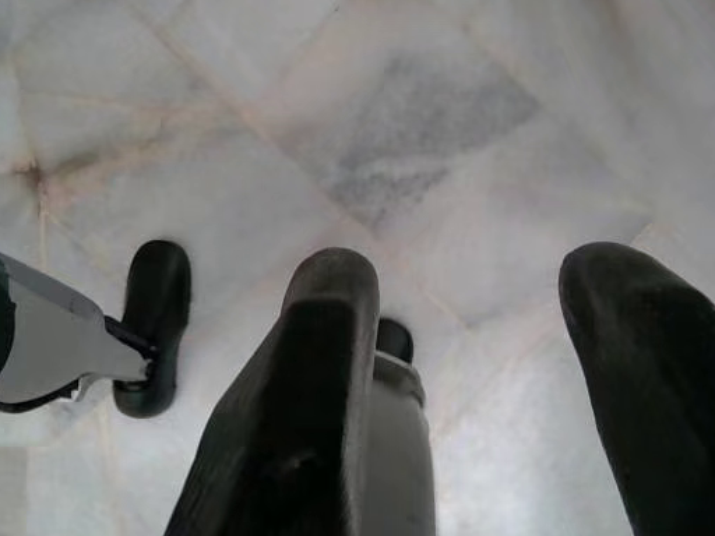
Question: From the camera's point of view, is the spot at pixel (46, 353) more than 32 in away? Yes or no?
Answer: No.

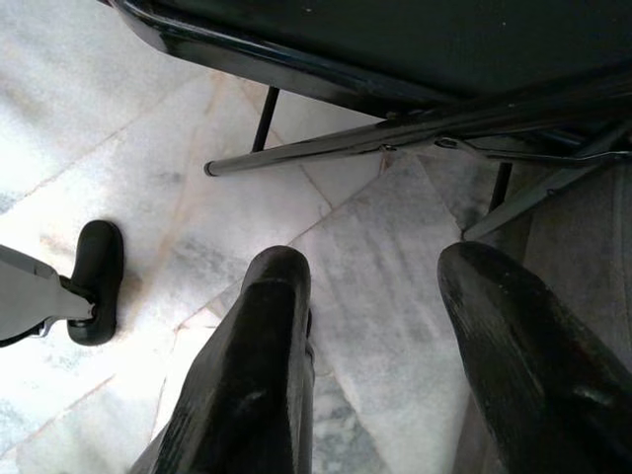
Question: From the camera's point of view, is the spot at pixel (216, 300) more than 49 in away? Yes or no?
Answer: No.

